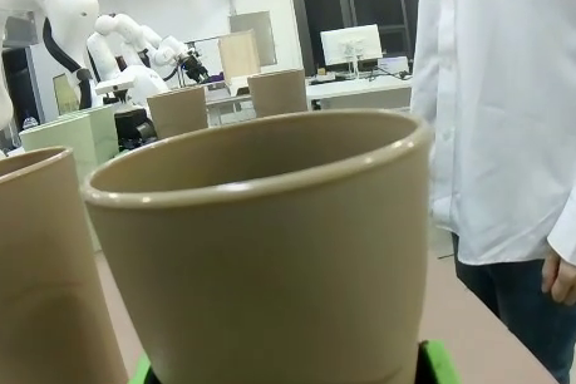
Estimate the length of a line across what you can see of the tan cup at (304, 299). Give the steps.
Actual size ≈ 5.9 cm
Edges: (123, 299), (423, 299)
Size in pixels = 423 − 123 = 300 px
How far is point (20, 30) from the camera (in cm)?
525.9
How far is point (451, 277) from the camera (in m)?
0.327
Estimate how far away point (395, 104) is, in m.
1.889
